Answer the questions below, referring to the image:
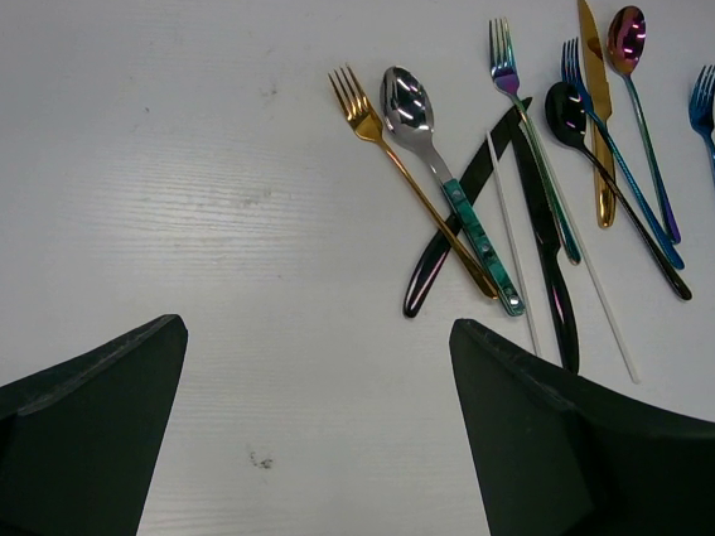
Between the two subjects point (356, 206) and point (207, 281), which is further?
point (356, 206)

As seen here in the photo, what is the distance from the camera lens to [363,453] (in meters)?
0.34

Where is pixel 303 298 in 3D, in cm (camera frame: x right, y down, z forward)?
(-3.9, 2.2, 35.4)

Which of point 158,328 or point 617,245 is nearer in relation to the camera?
point 158,328

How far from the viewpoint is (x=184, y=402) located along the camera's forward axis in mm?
326

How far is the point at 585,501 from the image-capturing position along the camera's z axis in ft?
0.24

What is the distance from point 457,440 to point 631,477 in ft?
1.04

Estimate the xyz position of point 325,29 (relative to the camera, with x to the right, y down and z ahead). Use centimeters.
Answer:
(-2.5, -19.1, 39.3)

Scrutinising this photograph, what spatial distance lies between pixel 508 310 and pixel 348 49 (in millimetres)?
240

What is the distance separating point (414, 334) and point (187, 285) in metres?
0.17

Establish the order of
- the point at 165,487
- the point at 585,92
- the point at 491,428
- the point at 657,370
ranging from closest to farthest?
the point at 491,428
the point at 165,487
the point at 657,370
the point at 585,92

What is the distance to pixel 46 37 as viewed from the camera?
1.142 feet

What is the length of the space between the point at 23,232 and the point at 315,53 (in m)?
0.25

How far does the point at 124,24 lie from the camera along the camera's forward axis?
1.186 ft

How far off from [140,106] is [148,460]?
30.6cm

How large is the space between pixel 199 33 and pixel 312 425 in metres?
0.30

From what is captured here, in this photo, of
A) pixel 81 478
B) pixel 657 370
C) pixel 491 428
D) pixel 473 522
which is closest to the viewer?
pixel 81 478

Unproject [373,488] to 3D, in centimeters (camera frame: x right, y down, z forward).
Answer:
(1.1, 15.4, 34.2)

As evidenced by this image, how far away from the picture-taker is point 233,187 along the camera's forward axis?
0.36 meters

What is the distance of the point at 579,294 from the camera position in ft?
1.31

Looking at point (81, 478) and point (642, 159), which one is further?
point (642, 159)

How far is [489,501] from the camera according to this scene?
116 mm

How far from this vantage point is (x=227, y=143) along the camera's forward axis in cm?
36.2
